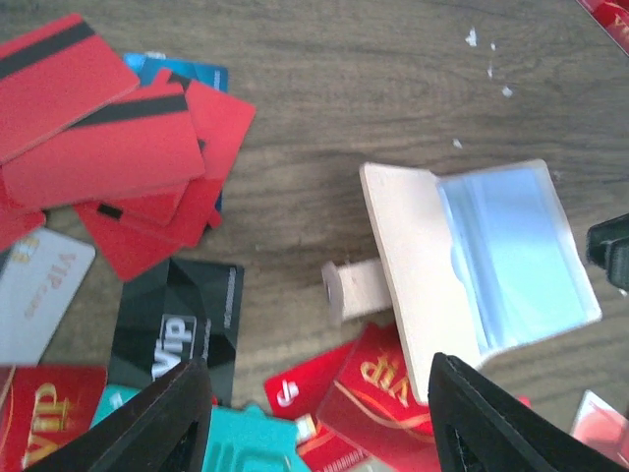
If the red card located at column 62, row 73 must leave the photo by the nearest side, which way does it travel, left or right?
=> left
If you convert top-origin pixel y to y-up coordinates using y' = height - y, which has the larger y', the red card located at column 62, row 73 or the black card located at column 180, row 309?
=> the red card
Which side of the black card located at column 180, row 309 is the red card located at column 62, row 73 not on, left or right?
=> right
If you swept your eyes up from the bottom edge of the picture, which of the red card located at column 62, row 73 or the black card located at column 180, row 309 would you come to first?
=> the black card
